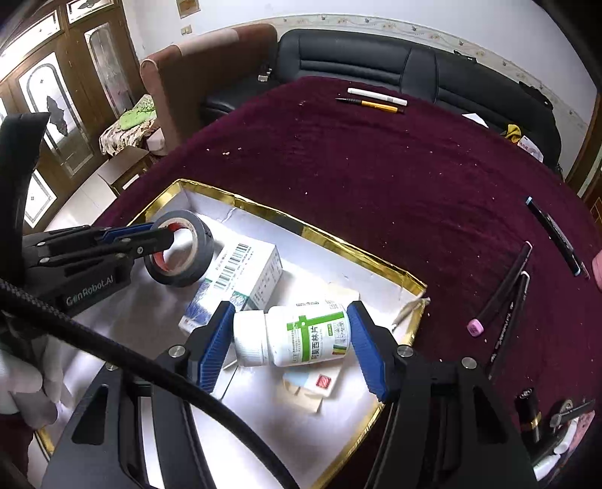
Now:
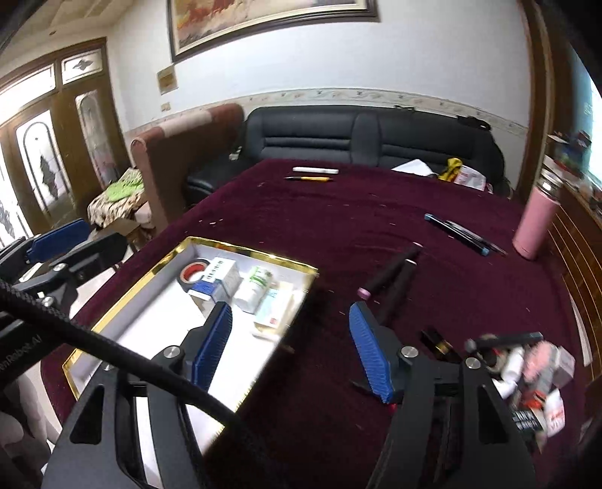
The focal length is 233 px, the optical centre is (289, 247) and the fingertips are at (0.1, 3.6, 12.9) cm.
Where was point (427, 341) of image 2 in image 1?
[524, 409]
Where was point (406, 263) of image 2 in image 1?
[523, 277]
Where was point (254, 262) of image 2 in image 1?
[306, 247]
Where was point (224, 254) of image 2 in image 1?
[239, 218]
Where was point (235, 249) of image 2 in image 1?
[262, 212]
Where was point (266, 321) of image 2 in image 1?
[312, 382]
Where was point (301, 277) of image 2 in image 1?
[398, 296]
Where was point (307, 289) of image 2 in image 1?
[411, 330]
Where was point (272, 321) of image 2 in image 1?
[321, 382]
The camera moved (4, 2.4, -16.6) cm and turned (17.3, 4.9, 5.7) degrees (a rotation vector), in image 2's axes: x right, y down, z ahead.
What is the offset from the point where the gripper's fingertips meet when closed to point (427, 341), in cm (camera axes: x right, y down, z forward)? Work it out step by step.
Match in image 1: (524, 409)
Lens distortion: too large to triangulate
Estimated depth ≈ 21.7 cm
Right of the camera ≈ 15.8 cm
Down from the camera ≈ 10.7 cm
Offset = (right, down, depth) − fingertips = (15.8, 10.7, 21.7) − (0.1, 3.6, 12.9) = (15.7, 7.1, 8.8) cm
Is that point where the fingertips would close? no
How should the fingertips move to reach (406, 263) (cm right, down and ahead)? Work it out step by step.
Match in image 1: (523, 277)
Lens distortion: too large to triangulate
Estimated depth ≈ 30.8 cm
Right of the camera ≈ 17.1 cm
Down from the camera ≈ 2.2 cm
Offset = (right, down, depth) − fingertips = (17.1, 2.2, 30.8) − (0.1, 3.6, 12.9) = (17.0, -1.4, 17.9) cm
Is that point where the fingertips would close? no
